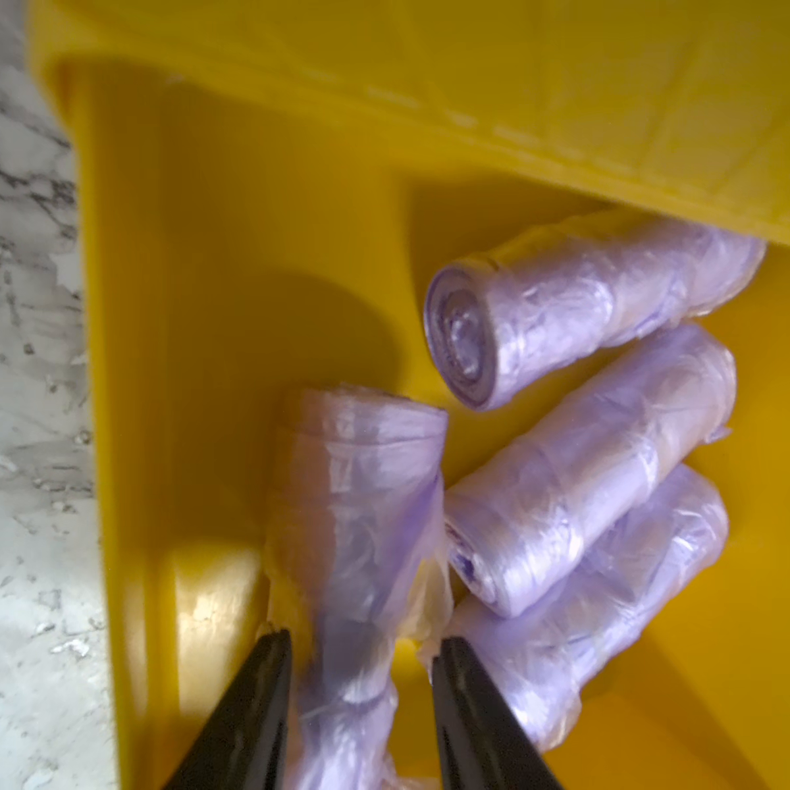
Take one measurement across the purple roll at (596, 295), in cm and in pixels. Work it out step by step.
True size ≈ 3.4 cm
Edge pixels: (563, 222), (618, 344)
Size in the image = √((618 − 563)² + (344 − 222)²) = 134 px
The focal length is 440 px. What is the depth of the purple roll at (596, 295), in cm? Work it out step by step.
Distance from the camera = focal length × true size ÷ size in the image = 440 × 3.4 ÷ 134 = 11.2 cm
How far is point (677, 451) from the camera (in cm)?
13.1
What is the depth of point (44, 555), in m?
0.11
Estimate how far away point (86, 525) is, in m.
0.11
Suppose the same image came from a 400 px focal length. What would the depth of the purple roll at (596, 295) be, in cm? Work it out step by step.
Distance from the camera = focal length × true size ÷ size in the image = 400 × 3.4 ÷ 134 = 10.1 cm
